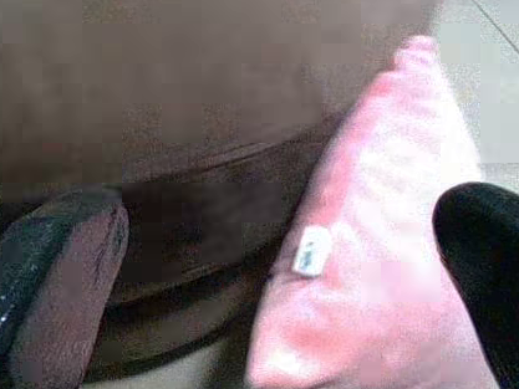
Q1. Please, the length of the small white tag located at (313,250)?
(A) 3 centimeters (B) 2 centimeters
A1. A

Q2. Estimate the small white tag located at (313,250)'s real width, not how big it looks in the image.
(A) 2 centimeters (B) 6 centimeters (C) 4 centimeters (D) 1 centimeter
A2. A

